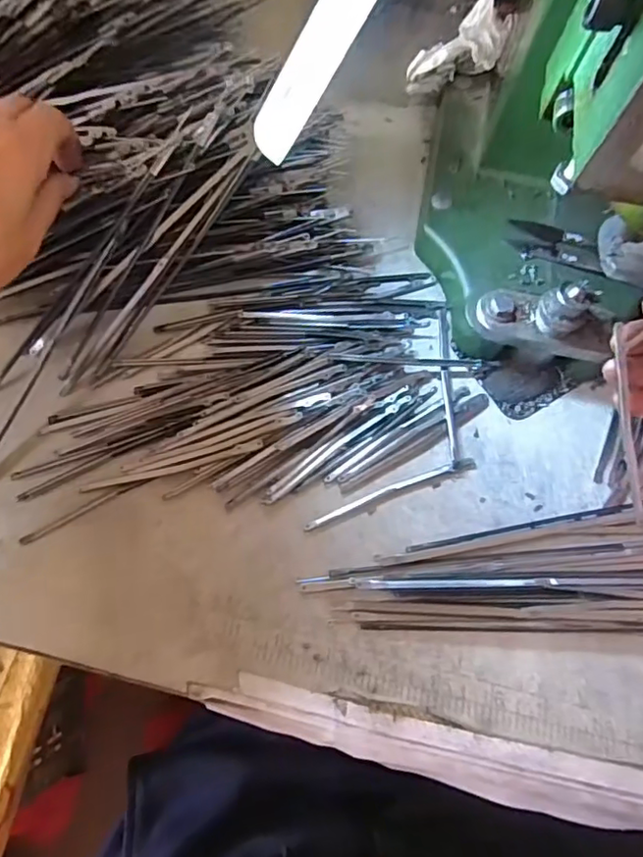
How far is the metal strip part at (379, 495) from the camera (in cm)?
30.4
